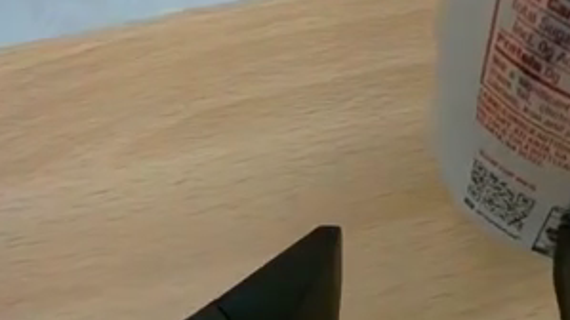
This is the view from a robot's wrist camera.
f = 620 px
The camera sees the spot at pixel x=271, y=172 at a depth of 160 millimetres.
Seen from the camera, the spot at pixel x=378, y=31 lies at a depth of 174 millimetres.
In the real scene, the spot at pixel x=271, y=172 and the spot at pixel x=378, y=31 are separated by 52 millimetres, point to point.
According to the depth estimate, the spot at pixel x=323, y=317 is 86 millimetres from the camera.
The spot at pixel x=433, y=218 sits 150 millimetres from the camera.
